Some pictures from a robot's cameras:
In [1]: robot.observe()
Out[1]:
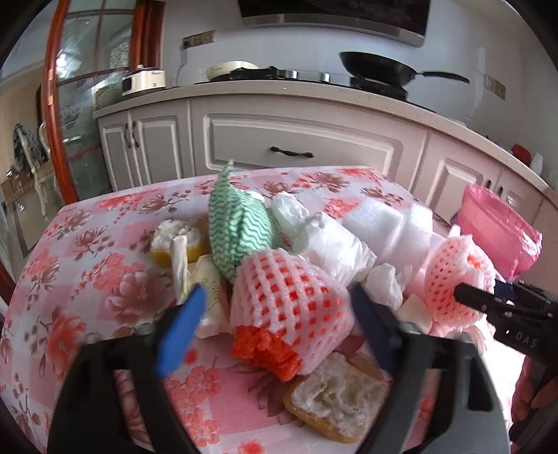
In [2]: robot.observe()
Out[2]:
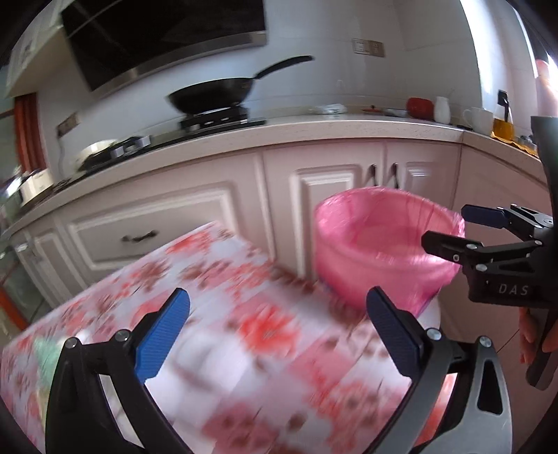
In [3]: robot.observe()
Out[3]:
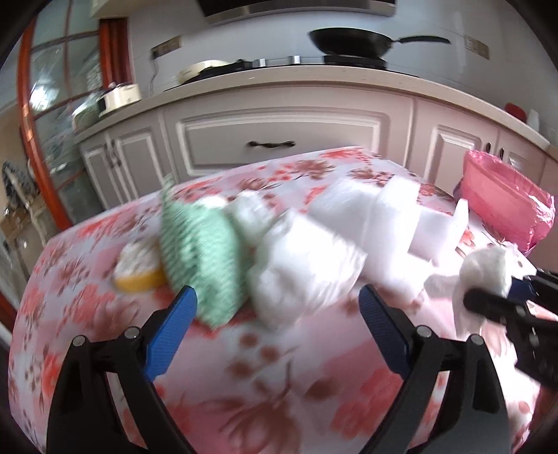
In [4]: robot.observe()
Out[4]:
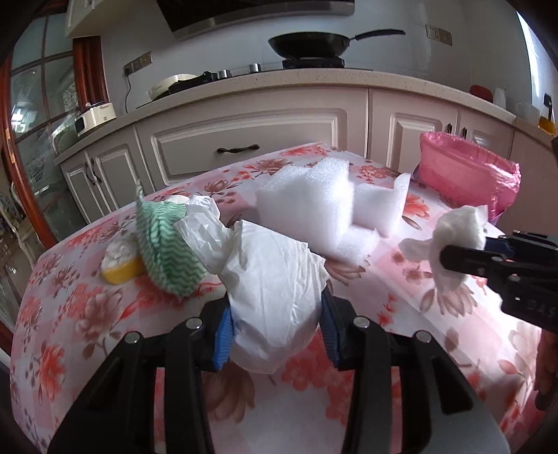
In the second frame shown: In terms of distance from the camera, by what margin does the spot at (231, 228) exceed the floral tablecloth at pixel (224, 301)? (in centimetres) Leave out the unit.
23.6
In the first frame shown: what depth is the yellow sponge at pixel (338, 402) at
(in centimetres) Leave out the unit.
9.8
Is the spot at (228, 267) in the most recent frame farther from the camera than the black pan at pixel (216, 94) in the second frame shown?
No.
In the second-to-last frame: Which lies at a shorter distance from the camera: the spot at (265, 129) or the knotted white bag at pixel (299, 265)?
knotted white bag at pixel (299, 265)
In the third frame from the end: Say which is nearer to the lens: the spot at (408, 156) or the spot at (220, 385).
spot at (220, 385)
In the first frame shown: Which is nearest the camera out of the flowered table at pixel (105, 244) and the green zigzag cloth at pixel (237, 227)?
green zigzag cloth
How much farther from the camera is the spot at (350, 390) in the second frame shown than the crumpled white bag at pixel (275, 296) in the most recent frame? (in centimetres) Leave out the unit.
6.7
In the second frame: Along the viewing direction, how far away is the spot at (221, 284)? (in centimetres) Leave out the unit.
31.9
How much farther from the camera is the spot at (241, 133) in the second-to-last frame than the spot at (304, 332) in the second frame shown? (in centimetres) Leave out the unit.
32.0
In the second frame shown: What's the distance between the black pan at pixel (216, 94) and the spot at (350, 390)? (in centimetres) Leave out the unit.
70.3
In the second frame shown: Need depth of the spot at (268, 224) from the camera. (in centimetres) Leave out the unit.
52.9
